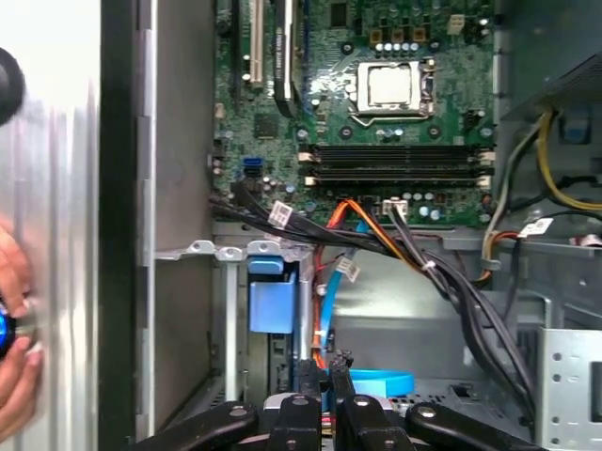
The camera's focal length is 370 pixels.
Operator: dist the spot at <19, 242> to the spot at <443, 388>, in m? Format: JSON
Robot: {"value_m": 0.440}
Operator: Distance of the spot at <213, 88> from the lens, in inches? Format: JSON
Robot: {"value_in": 13.4}
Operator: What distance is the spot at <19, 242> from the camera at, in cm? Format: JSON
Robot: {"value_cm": 37.9}
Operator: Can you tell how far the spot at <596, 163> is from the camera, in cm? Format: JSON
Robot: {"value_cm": 31.5}
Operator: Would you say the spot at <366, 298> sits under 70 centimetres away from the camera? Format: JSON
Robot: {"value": true}
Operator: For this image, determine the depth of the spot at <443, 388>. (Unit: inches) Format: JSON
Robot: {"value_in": 13.0}
